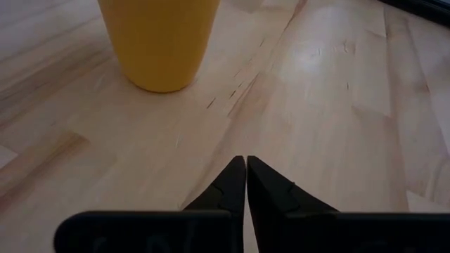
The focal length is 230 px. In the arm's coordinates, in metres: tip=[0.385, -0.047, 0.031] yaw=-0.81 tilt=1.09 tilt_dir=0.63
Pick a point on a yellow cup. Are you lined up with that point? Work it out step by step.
Yellow cup: pixel (158, 28)
Going straight down, the gripper lands at: (228, 199)
Offset right in the image ≈ -0.056 m
Offset up in the image ≈ 0.069 m
Image right, in the arm's axes = (cos(yaw), sin(yaw)) = (cos(-0.81), sin(-0.81)) = (0.689, -0.724)
Image up, in the arm's axes = (-sin(yaw), cos(yaw)) = (0.724, 0.689)
Move = offset right · image right + offset up · image up = -0.056 · (0.689, -0.724) + 0.069 · (0.724, 0.689) = (0.011, 0.088) m
Target = tip + move = (0.385, -0.047) + (0.011, 0.088) = (0.396, 0.041) m
Length of the move = √(0.011² + 0.088²) = 0.089 m
Lined up (within 0.02 m)? 0.089 ≥ 0.02, so no
